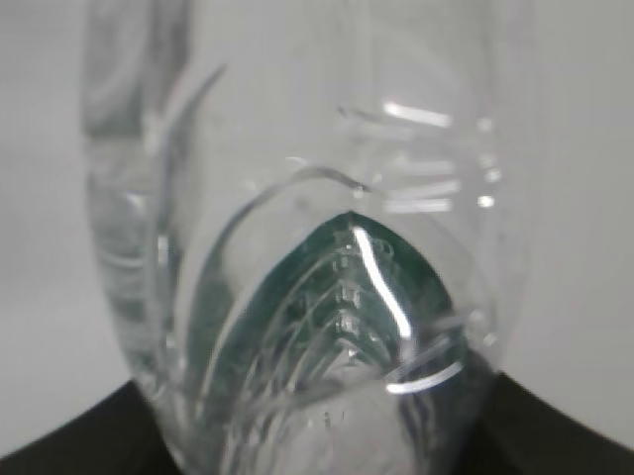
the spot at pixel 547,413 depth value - 0.073 m
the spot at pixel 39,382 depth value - 0.260 m
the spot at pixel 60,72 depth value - 0.225 m
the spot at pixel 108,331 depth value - 0.300 m
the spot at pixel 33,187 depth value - 0.227 m
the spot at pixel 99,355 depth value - 0.298 m
